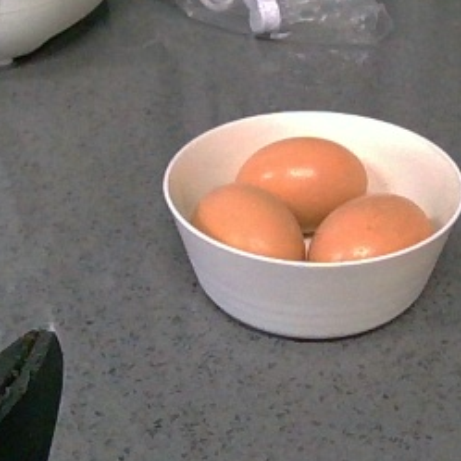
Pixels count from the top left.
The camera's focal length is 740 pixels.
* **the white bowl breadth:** 0.104 m
